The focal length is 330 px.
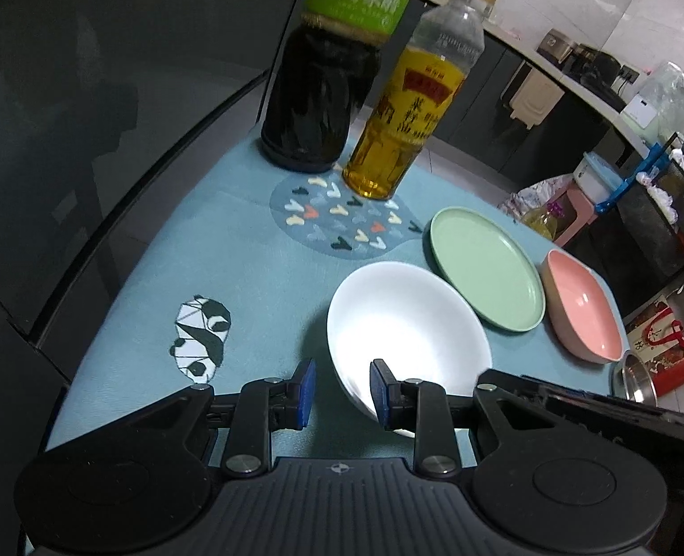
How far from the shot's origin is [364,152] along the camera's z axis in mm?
282

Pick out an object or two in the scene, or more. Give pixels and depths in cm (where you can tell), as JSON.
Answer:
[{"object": "pink dish", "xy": [581, 311], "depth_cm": 34.5}, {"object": "blue tablecloth", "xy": [251, 266], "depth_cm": 21.9}, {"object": "steel bowl", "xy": [636, 380]}, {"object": "green plate", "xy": [487, 275], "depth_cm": 30.4}, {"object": "white bowl", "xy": [407, 329], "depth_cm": 20.7}]

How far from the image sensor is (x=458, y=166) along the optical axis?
1666mm

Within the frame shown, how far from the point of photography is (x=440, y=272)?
284 millimetres

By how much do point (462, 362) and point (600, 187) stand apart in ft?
4.088

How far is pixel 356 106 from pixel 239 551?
293 millimetres

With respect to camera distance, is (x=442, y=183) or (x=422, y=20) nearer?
(x=422, y=20)

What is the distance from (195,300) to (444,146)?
1.689 metres

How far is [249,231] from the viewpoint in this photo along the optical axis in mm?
236

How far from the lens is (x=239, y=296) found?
20.3 cm

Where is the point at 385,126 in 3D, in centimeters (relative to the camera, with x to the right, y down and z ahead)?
(3.6, -12.6, 25.6)

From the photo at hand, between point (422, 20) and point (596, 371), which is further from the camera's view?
point (596, 371)

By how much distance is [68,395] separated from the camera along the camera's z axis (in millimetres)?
130

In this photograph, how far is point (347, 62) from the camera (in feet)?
0.718

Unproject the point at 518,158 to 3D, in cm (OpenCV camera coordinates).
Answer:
(94.0, -64.2, 153.1)

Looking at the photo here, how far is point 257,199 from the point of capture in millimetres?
258

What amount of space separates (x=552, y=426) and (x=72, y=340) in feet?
1.368

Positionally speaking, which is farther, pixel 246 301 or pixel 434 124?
pixel 434 124
